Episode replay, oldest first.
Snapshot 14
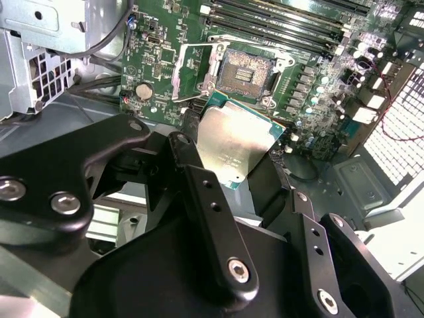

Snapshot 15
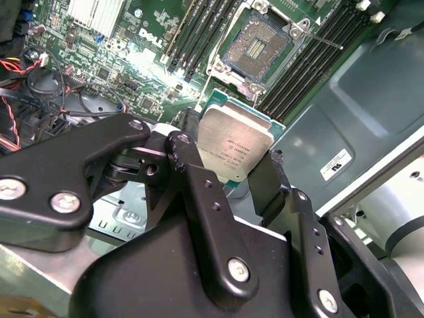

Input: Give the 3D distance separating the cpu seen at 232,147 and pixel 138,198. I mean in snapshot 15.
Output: The distance from the cpu seen at 232,147 to pixel 138,198 is 18.5 cm.
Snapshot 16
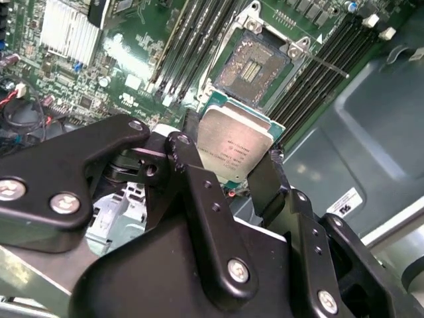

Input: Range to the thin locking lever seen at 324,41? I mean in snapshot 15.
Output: Along the camera's viewing axis, the thin locking lever seen at 324,41 is 27.4 cm out.
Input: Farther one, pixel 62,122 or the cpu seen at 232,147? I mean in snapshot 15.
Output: When pixel 62,122 and the cpu seen at 232,147 are compared by camera distance, the farther is pixel 62,122.
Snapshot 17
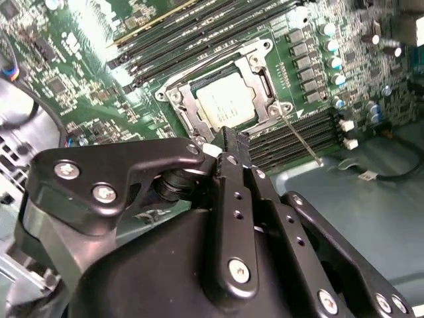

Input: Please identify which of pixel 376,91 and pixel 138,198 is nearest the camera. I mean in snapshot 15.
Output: Of pixel 376,91 and pixel 138,198, nearest the camera position is pixel 376,91.
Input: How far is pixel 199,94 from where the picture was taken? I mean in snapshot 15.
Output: The range from the camera to pixel 199,94 is 31.1 cm.
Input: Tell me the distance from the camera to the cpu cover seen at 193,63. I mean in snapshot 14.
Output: Measured from the camera, the cpu cover seen at 193,63 is 30.6 cm away.
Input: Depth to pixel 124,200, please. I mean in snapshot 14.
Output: From the lens, pixel 124,200 is about 23.1 cm away.
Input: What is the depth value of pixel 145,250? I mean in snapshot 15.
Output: Pixel 145,250 is at a depth of 6.3 cm.
